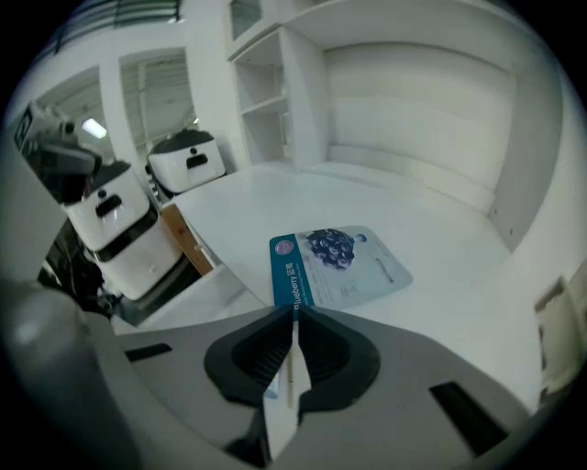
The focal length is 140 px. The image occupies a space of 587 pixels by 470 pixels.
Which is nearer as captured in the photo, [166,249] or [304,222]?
[304,222]

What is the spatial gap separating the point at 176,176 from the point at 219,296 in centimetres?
98.7

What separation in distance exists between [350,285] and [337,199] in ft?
0.653

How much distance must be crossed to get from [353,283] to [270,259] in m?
0.099

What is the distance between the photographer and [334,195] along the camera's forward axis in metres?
0.296

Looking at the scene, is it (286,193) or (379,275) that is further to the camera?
(286,193)

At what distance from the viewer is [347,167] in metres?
0.470

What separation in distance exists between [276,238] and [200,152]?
1.084 m

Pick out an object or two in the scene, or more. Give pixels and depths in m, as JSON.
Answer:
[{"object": "blueberry face-mask sachet", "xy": [341, 261], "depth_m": 0.154}]

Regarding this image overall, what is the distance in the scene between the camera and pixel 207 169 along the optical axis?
0.895 metres

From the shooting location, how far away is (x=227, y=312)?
0.232m

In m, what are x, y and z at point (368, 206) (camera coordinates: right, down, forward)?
(0.147, -0.060, 0.255)

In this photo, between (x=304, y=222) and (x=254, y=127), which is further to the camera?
(x=254, y=127)

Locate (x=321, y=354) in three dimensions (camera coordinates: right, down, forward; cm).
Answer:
(1.6, 7.1, 6.7)

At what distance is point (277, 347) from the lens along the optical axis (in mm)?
76

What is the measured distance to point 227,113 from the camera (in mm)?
804

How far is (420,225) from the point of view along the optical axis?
201 millimetres

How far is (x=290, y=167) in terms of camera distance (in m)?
0.522
